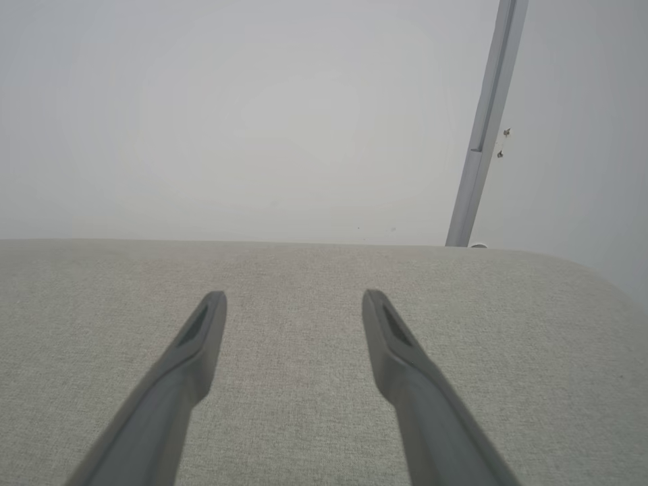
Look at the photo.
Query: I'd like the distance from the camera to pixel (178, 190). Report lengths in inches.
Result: Somewhere near 24.3 in.
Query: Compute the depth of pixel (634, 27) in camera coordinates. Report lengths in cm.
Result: The camera is 57.3 cm from pixel (634, 27).
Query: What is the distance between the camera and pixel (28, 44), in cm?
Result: It's 48.7 cm away.
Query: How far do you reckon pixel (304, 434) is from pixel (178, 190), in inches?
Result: About 20.6 in.
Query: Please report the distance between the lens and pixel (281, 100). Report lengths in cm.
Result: Depth: 55.5 cm.
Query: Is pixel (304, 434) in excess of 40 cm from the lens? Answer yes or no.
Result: no
